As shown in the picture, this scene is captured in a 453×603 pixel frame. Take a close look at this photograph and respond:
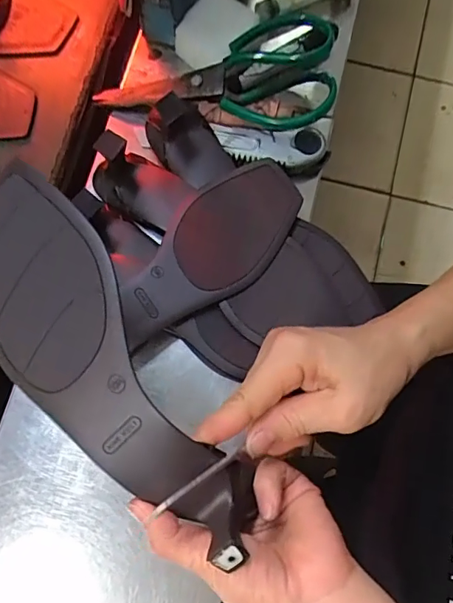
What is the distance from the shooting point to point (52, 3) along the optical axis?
0.532 m

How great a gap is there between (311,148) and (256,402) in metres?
0.263

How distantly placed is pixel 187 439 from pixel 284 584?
0.089 m

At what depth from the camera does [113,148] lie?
39.7 centimetres

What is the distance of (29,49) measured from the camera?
0.509 meters

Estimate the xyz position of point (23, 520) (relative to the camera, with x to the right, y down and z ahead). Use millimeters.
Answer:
(-153, 166, 360)

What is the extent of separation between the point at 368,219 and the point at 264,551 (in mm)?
1225

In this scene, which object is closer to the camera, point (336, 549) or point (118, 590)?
point (336, 549)

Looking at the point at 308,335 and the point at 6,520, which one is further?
the point at 6,520

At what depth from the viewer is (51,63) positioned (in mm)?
506

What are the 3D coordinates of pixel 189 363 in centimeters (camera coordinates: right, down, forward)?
(-3.0, 5.1, 39.1)

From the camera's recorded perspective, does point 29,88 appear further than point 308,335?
Yes

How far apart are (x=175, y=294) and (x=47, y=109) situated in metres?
0.239

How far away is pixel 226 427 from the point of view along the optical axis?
0.264 meters

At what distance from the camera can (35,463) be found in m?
0.366

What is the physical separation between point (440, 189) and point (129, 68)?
55.15 inches

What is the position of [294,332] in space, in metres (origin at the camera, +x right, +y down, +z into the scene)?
(0.039, 0.019, 0.278)

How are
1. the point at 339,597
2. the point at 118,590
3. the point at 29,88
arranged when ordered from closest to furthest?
1. the point at 339,597
2. the point at 118,590
3. the point at 29,88

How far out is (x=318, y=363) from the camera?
0.886 ft

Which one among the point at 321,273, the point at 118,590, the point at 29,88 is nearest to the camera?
the point at 118,590

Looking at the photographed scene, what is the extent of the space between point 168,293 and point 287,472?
6.73 inches

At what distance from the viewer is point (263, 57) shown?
45.4 cm

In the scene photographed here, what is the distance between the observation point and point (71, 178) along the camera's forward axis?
474 millimetres
